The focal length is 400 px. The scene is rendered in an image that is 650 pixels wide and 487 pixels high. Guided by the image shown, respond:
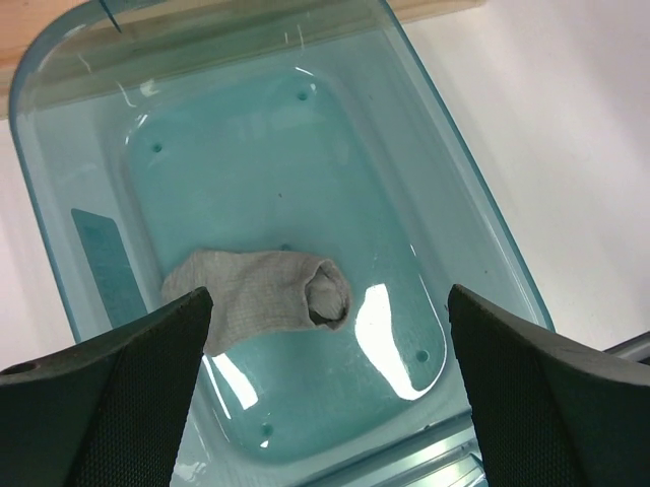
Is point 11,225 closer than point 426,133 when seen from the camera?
No

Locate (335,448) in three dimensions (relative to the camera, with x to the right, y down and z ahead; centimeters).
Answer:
(0.4, 14.9, 29.0)

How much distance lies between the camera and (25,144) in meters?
0.229

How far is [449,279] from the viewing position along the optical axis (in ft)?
1.046

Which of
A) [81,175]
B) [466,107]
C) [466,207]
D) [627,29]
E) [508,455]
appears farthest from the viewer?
[627,29]

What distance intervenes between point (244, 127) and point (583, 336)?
329 millimetres

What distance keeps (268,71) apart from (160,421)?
305 mm

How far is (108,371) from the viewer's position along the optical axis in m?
0.080

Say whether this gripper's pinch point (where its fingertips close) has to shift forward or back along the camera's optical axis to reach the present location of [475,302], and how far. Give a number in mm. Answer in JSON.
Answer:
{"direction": "back", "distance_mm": 21}

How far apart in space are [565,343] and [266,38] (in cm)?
31.0

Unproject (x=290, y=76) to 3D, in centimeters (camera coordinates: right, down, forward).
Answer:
(-3.4, -14.6, 34.3)

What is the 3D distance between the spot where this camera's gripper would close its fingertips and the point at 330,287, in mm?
128

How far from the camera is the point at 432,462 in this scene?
291 millimetres

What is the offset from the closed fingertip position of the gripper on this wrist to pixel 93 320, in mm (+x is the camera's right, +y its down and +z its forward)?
(-129, 23, 68)

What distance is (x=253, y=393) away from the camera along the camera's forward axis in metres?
0.290

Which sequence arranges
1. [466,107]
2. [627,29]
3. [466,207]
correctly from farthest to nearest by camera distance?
[627,29] → [466,107] → [466,207]

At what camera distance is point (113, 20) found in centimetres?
25.4

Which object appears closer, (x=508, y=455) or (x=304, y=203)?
(x=508, y=455)

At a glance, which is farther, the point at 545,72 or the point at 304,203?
the point at 545,72

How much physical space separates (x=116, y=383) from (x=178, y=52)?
28.7cm

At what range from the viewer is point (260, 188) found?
322mm

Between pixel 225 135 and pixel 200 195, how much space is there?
0.055 meters

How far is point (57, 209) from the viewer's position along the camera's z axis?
0.225 metres

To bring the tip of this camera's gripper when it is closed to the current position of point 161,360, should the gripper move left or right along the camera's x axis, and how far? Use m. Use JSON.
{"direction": "left", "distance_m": 0.043}

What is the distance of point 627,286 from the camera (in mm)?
334

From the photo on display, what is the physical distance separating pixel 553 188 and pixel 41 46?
1.289 ft

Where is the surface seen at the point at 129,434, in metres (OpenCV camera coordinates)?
(-0.046, 0.043, 0.089)
